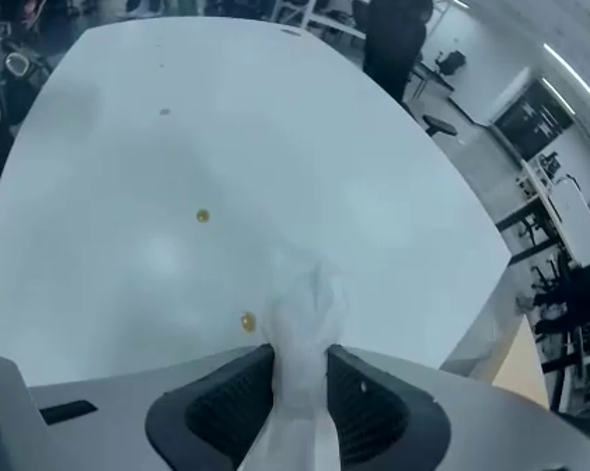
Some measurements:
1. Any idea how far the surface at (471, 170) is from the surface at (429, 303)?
About 353.9 centimeters
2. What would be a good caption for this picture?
A gripper holds a crumpled white wipe over a white table with small spills on it.
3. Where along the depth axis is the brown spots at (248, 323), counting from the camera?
About 11.9 centimeters
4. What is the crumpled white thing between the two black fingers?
It looks like a piece of tissue or thin cloth held in the gripper.
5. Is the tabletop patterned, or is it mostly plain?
Mostly plain, with a few spots
